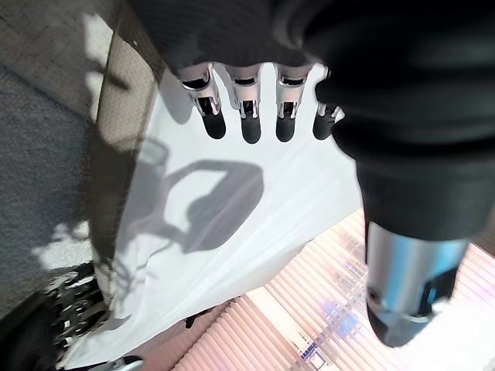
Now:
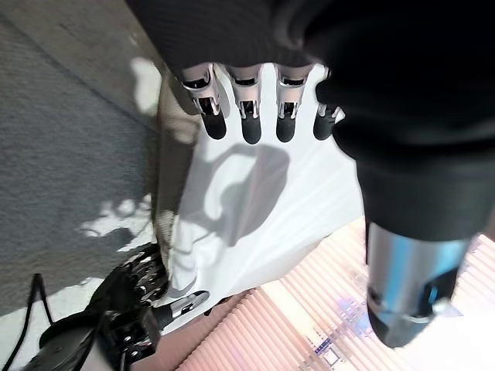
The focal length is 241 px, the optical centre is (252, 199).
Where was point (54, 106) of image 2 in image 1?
out of view
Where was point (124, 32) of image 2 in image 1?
[73, 25]
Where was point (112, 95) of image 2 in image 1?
[61, 95]
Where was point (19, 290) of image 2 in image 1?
out of view
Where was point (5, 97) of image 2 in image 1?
out of view
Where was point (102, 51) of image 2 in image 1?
[46, 45]
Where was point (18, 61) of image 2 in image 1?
out of view
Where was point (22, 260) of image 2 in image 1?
out of view
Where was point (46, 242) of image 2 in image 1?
out of view
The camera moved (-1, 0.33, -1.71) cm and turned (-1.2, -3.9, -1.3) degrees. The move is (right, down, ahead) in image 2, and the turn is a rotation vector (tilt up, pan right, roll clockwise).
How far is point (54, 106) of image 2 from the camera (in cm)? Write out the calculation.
Same point in image 1: out of view, so can't triangulate
Depth ≈ 18.5 cm
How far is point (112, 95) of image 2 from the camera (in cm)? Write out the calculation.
Same point in image 1: (61, 95)
Lens distortion: small
With the camera's turn undone = (61, 95) rotated by (1.2, 3.9, 1.3) degrees = (87, 90)
Shift in x = 87 − 112 = -25 px
Pixels from centre = 87 − 252 = -165 px
Depth = (focal length × move right − pixels from centre × move ahead) / shift = (241 × (-1) − (-165) × (-1.71)) / (-25) = (-241 − 282.15) / (-25) = -523.15 / (-25) = 20.9 cm
